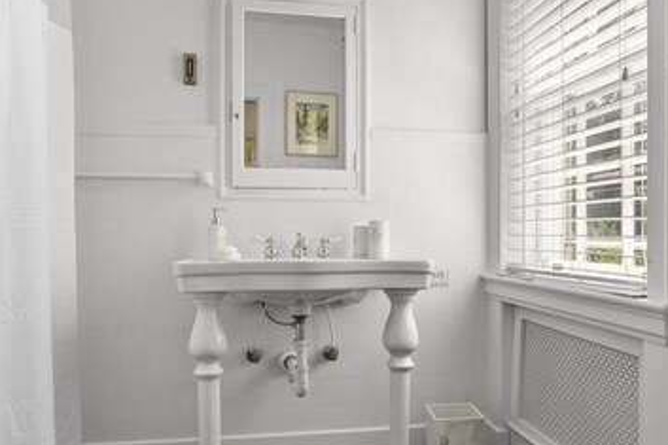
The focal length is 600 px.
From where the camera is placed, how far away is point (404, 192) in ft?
7.58

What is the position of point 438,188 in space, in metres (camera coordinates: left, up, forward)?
(-0.41, 0.13, 2.34)

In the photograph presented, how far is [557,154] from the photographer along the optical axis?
1939mm

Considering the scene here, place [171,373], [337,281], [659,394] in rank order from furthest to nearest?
[171,373], [337,281], [659,394]

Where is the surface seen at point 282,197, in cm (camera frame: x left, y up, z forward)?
(18, 9, 222)

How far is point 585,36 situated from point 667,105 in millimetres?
507

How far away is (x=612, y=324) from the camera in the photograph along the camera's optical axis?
154 centimetres

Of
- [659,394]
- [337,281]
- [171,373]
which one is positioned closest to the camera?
[659,394]

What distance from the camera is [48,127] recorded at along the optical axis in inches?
70.7

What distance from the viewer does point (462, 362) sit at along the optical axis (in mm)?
2335

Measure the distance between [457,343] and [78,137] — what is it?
5.21 ft

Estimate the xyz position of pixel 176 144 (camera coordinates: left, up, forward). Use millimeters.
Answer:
(557, 275, 2180)

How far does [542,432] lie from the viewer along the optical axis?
2021 mm

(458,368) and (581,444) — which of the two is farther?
(458,368)

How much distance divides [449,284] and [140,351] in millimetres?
1175

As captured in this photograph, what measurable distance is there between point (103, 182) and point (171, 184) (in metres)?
0.23

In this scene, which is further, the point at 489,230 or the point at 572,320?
the point at 489,230

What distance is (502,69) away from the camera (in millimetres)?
2292

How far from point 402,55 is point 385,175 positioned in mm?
467

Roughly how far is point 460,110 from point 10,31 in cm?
154

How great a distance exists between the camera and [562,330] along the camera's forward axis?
6.12ft

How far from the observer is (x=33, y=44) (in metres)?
1.60

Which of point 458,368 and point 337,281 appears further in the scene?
point 458,368
